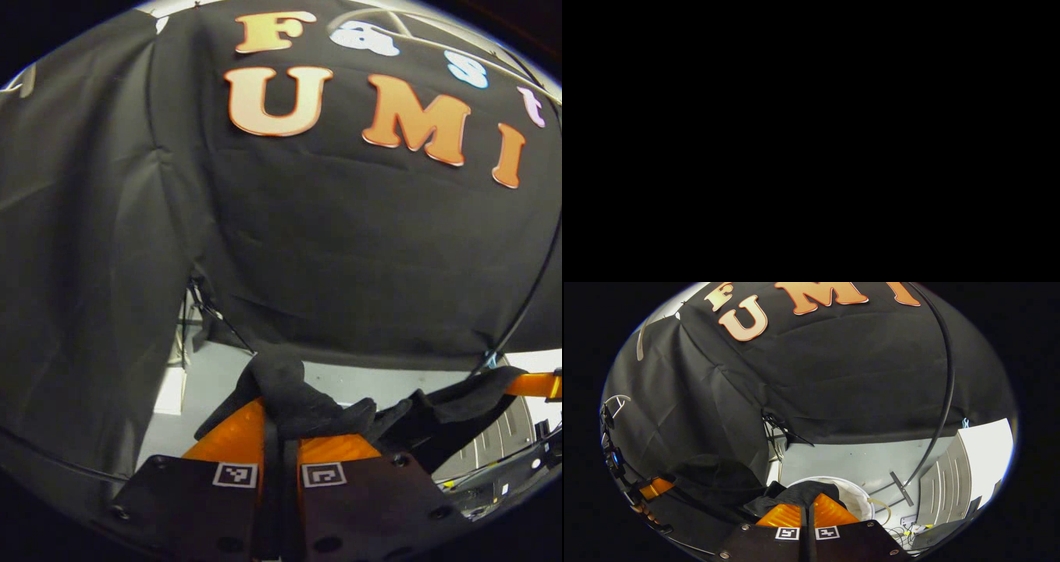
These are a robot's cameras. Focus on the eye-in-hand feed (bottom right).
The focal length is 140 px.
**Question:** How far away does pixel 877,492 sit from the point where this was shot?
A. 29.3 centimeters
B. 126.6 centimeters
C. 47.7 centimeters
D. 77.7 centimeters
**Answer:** D

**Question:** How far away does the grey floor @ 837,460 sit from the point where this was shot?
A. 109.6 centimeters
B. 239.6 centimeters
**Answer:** A

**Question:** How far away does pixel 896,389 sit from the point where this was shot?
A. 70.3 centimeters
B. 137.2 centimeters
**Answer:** A

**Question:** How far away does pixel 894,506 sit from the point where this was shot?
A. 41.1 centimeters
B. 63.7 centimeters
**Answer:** B

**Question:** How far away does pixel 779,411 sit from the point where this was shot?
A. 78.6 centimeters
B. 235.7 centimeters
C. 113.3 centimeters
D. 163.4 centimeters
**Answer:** C

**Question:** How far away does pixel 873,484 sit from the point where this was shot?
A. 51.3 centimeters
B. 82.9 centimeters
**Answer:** B

